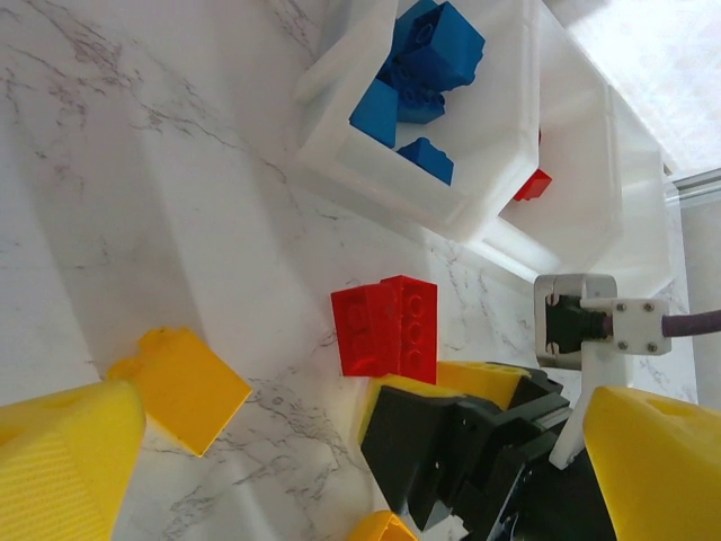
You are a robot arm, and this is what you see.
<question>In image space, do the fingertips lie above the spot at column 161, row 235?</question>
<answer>No</answer>
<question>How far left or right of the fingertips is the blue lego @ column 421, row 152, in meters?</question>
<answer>Right by 0.034 meters</answer>
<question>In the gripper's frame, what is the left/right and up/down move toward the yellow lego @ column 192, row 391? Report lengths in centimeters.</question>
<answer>Left by 6.5 centimeters, down by 4.9 centimeters</answer>
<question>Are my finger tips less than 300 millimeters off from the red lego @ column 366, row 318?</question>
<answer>Yes</answer>
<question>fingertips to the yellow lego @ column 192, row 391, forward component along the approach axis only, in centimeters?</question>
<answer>Roughly 5.1 centimeters</answer>
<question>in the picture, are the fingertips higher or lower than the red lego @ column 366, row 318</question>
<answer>Lower</answer>
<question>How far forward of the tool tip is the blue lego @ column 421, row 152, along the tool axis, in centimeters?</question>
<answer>Roughly 20.3 centimeters</answer>
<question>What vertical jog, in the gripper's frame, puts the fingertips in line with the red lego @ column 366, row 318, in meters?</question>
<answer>Down by 0.064 meters</answer>
